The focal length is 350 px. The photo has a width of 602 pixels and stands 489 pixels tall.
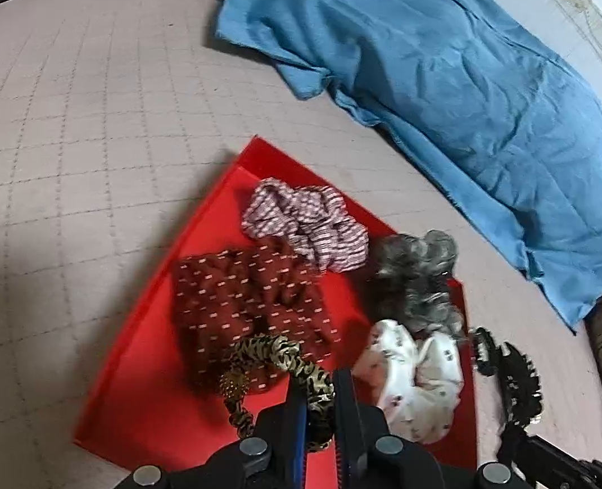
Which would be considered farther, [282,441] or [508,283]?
[508,283]

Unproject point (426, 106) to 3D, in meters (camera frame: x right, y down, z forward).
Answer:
(0.191, -0.221, 0.485)

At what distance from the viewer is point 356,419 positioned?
3.35 inches

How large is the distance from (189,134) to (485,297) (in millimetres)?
400

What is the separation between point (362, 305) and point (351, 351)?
43mm

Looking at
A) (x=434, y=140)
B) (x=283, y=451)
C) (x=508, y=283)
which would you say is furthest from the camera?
(x=434, y=140)

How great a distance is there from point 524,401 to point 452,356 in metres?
0.175

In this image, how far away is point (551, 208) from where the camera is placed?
522 millimetres

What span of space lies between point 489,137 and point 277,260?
48.3 centimetres

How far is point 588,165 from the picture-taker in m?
0.476

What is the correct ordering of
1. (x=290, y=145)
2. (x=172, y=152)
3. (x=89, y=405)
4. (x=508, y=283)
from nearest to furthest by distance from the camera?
(x=89, y=405), (x=172, y=152), (x=290, y=145), (x=508, y=283)

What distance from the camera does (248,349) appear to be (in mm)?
128

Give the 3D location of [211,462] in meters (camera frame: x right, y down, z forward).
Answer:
(-0.022, 0.051, 0.068)

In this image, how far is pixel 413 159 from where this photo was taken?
0.515 metres

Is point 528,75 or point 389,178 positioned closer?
point 389,178

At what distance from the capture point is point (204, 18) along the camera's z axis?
42.9 cm

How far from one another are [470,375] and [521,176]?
1.440ft

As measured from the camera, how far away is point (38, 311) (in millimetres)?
134

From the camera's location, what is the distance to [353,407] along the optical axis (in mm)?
90

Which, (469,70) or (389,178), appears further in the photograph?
(469,70)

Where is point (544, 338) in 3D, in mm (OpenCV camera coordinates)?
(416, 148, 465)

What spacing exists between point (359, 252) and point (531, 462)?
0.620 feet

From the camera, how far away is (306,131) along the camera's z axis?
0.385 metres
